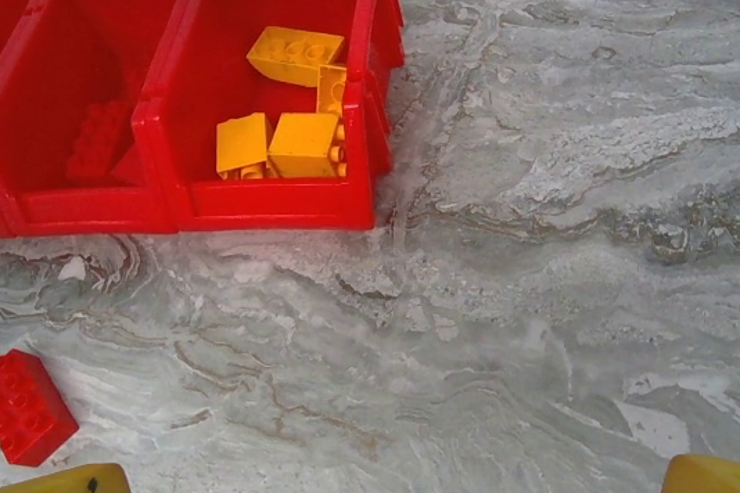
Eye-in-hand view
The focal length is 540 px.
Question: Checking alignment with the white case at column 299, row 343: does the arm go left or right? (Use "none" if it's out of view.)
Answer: none

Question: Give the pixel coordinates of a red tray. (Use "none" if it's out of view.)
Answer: column 279, row 207

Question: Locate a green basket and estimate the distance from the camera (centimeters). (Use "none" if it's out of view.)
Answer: none

